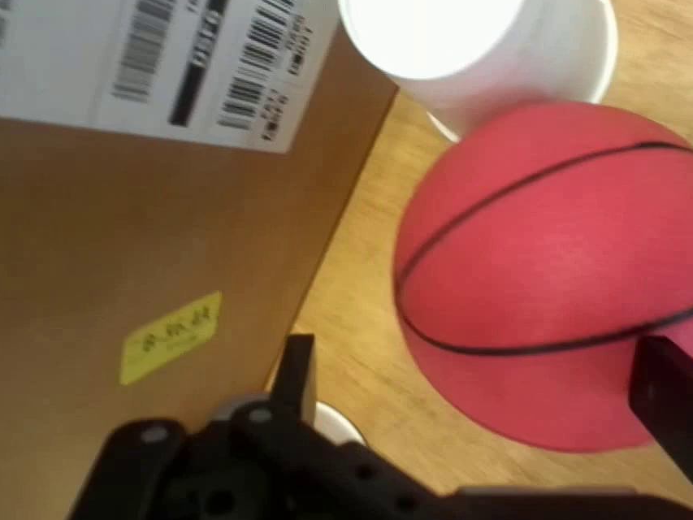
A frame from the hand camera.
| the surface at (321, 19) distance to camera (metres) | 0.212 |
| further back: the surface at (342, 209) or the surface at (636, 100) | surface at (342, 209) |
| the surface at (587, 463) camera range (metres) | 0.268 |
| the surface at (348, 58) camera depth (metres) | 0.241 |
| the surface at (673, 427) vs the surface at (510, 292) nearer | surface at (673, 427) |
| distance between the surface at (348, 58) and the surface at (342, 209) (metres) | 0.090 |
